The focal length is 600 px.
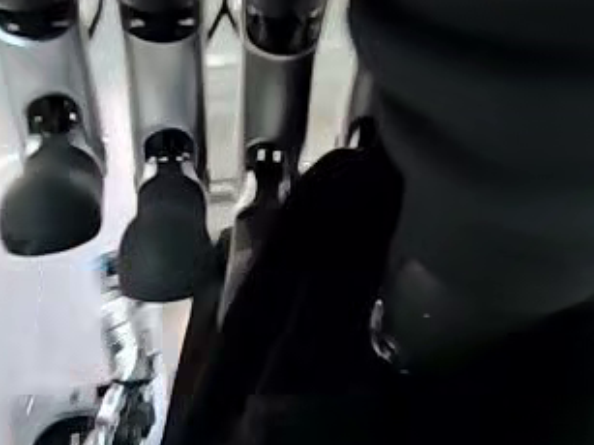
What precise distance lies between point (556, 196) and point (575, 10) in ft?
0.07

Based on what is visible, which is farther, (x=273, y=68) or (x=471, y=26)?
(x=273, y=68)

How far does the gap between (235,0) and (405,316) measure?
9.0 centimetres

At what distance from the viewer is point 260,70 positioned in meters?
0.12

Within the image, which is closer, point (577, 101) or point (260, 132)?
point (577, 101)

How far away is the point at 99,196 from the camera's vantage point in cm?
12.7

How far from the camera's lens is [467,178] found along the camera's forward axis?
7.1 cm

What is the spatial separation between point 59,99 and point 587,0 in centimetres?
9.9

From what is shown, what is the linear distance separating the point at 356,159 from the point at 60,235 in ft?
0.20

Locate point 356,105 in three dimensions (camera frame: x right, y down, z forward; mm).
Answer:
(13, -26, 141)

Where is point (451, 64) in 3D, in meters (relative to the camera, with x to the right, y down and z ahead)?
(0.015, -0.016, 0.064)

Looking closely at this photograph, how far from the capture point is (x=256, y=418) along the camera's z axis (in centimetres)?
8.8

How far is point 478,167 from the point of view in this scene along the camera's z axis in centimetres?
7.0

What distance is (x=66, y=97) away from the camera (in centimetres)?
12.3

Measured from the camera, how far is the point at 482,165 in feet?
0.23

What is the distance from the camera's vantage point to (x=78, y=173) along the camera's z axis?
0.402ft

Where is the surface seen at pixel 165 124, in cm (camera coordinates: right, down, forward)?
(-3.0, -2.2, 13.8)

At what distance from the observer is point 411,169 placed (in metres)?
0.07

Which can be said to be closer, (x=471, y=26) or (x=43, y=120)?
(x=471, y=26)

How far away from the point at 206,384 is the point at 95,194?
0.170 ft
